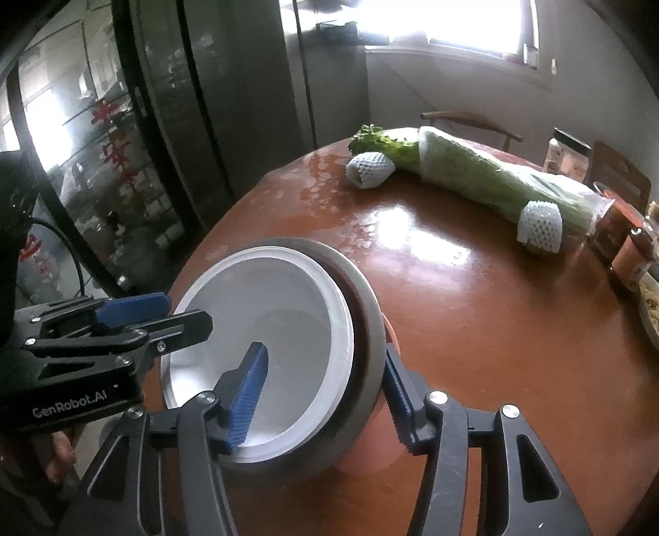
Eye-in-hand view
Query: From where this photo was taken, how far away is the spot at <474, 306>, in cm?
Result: 20.7 centimetres
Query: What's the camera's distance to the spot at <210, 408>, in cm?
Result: 6.8 centimetres
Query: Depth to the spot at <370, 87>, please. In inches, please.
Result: 39.4 inches
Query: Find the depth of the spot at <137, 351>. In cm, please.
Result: 8.1 centimetres
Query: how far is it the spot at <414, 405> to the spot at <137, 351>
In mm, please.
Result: 108 millimetres
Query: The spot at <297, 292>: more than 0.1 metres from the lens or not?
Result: yep
